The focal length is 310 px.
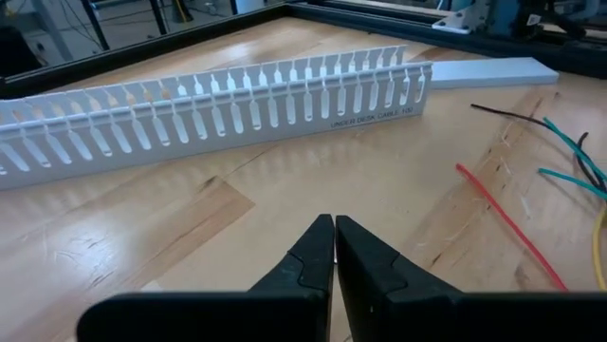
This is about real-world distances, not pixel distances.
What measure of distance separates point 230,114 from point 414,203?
14.8cm

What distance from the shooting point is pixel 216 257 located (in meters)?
0.17

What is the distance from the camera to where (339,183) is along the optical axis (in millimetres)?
217

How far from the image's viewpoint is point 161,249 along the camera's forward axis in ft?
0.59

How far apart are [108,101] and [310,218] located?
195 mm

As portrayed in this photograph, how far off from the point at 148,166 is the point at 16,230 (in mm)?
88

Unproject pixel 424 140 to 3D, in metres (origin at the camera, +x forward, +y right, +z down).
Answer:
(0.252, 0.097, -0.028)

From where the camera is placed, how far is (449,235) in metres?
0.18

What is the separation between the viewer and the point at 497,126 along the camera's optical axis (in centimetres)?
26.3

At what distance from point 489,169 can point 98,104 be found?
1.030ft

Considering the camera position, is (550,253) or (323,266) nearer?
(323,266)

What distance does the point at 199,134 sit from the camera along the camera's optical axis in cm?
23.8

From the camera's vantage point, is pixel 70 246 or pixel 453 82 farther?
pixel 453 82

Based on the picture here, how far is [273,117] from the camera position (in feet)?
0.80

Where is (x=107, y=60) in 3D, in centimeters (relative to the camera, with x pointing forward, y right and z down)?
(39.4, -25.8, -14.7)

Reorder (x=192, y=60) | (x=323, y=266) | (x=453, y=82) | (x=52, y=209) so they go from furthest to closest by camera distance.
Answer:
1. (x=192, y=60)
2. (x=453, y=82)
3. (x=52, y=209)
4. (x=323, y=266)

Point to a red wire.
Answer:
(508, 220)

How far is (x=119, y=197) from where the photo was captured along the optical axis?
0.22 metres
